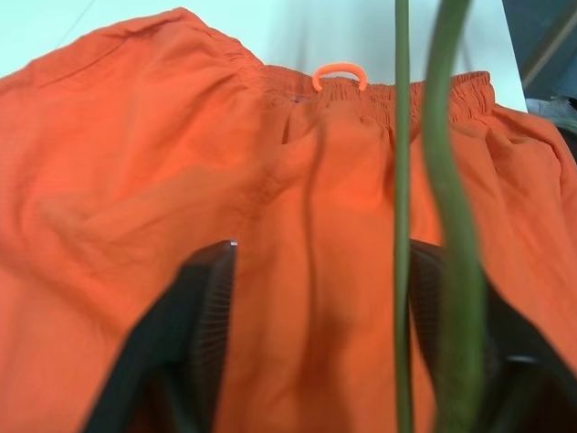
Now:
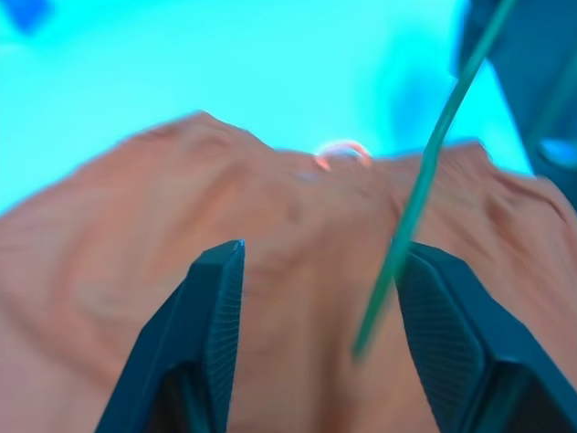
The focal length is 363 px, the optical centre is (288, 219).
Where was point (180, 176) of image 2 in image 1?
[158, 83]
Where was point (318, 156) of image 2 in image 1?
[313, 76]
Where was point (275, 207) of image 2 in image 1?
[265, 126]
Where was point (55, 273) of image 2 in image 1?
[12, 181]
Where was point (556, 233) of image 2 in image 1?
[553, 176]
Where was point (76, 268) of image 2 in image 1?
[37, 177]
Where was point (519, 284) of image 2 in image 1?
[513, 224]
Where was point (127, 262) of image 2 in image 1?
[97, 174]
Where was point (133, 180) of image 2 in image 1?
[103, 83]
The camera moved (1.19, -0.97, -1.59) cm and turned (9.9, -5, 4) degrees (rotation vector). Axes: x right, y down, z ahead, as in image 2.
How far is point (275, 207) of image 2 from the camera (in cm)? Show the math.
Match in image 1: (265, 126)
Lens distortion: small
Corrected for the turn = (265, 126) rotated by (-9.9, 5, -4) degrees = (293, 191)
Parallax in x = 293 - 275 = 18 px
Pixels from centre = 293 - 288 = 5 px
Depth = (focal length * move right - pixels from centre * move ahead) / parallax = (363 * 1.19 - 5 * (-1.59)) / 18 = (431.97 - (-7.95)) / 18 = 439.92 / 18 = 24.4 cm
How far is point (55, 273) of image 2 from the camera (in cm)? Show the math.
Match in image 1: (12, 181)
Lens distortion: small
Corrected for the turn = (12, 181) rotated by (-9.9, 5, -4) degrees = (59, 261)
Parallax in y = 261 - 273 = -12 px
Pixels from centre = 261 - 219 = 42 px
Depth = (focal length * move down - pixels from centre * move ahead) / parallax = (363 * (-0.97) - 42 * (-1.59)) / (-12) = (-352.11 - (-66.78)) / (-12) = -285.33 / (-12) = 23.8 cm
